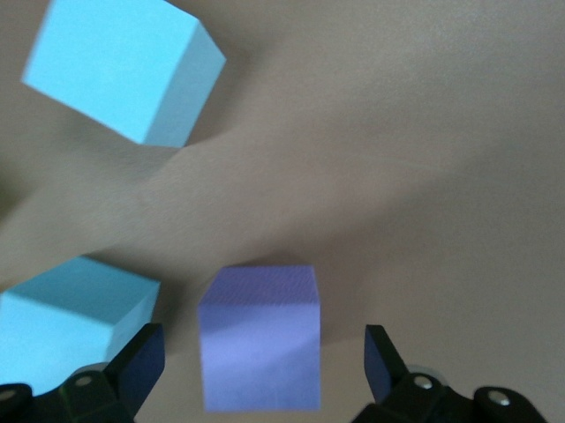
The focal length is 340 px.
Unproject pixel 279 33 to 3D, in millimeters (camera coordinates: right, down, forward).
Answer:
(-3, -108, 201)

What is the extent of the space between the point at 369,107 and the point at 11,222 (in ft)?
0.798

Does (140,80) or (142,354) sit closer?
(142,354)

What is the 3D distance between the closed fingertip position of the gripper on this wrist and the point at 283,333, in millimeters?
11

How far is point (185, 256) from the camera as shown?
0.738 ft

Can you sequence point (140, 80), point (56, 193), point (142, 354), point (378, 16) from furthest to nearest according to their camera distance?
point (56, 193) → point (378, 16) → point (140, 80) → point (142, 354)

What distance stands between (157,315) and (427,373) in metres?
0.182

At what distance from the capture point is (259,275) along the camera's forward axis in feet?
0.679

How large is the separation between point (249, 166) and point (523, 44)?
6.97 inches

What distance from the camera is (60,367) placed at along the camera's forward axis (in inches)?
6.82

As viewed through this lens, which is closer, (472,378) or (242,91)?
(242,91)

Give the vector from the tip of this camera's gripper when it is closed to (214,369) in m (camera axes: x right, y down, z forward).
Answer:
(-0.026, 0.016, 0.007)

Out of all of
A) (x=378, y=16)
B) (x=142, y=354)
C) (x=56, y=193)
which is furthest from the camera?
(x=56, y=193)

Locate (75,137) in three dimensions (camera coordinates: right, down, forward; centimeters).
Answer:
(-13.2, -4.9, 21.4)

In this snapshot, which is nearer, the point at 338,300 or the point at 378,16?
the point at 378,16

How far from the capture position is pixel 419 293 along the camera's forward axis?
22.6 centimetres

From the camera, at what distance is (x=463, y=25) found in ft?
0.650

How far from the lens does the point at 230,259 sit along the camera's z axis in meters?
0.225

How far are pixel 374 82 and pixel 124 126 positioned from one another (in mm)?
142

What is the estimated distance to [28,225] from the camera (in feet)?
0.735

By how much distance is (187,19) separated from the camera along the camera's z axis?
14.6cm

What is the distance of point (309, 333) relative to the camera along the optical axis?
0.549 ft

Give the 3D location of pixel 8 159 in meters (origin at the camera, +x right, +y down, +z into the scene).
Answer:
(-0.177, -0.035, 0.217)

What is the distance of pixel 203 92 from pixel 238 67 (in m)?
0.027

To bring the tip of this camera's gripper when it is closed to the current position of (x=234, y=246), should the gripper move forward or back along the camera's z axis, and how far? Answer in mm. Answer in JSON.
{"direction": "forward", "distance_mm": 59}

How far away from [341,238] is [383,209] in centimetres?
3.3

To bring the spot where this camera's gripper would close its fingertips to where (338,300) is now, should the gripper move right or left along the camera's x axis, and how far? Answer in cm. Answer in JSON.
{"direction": "right", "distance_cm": 4.6}
